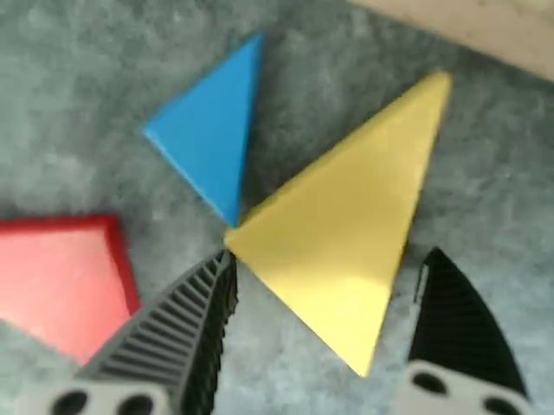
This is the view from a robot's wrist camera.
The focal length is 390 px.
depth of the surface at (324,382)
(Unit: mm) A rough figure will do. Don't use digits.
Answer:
one hundred thirty-five millimetres
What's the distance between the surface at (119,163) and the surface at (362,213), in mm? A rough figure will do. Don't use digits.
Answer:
sixty-four millimetres
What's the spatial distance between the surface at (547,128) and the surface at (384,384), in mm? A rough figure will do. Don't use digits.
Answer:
ninety-four millimetres
